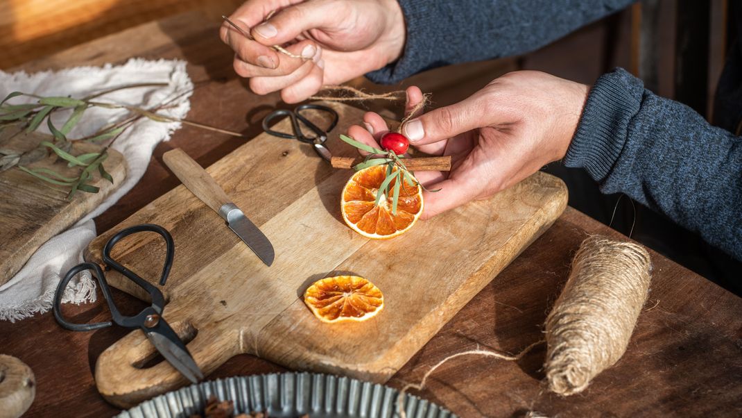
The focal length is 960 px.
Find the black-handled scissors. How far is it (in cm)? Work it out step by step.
Location: (148, 312)
Endpoints: (104, 247), (199, 379)
Apparent size = √((199 − 104)² + (379 − 247)²) = 163 px
Real size ≈ 13.6 cm
Distance from the camera = focal length × real size / apparent size = 960 × 13.6 / 163 = 80.1 cm
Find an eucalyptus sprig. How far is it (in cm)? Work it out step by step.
Location: (392, 171)
Endpoints: (340, 135), (435, 191)
Apparent size = √((435 − 340)² + (191 − 135)²) = 110 px
Real size ≈ 10.2 cm
Distance from the camera = focal length × real size / apparent size = 960 × 10.2 / 110 = 89.0 cm
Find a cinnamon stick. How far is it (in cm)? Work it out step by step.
Location: (407, 162)
Endpoints: (330, 161), (451, 164)
Apparent size = √((451 − 330)² + (164 − 161)²) = 121 px
Real size ≈ 11.3 cm
Distance from the camera = focal length × real size / apparent size = 960 × 11.3 / 121 = 89.7 cm
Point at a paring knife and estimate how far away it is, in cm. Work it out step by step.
Location: (219, 203)
Endpoints: (168, 151), (272, 262)
Apparent size = √((272 − 168)² + (262 − 151)²) = 152 px
Real size ≈ 14.5 cm
Distance from the camera = focal length × real size / apparent size = 960 × 14.5 / 152 = 91.6 cm
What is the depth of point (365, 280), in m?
0.838
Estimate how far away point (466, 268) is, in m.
0.852
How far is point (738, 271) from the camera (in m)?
0.992
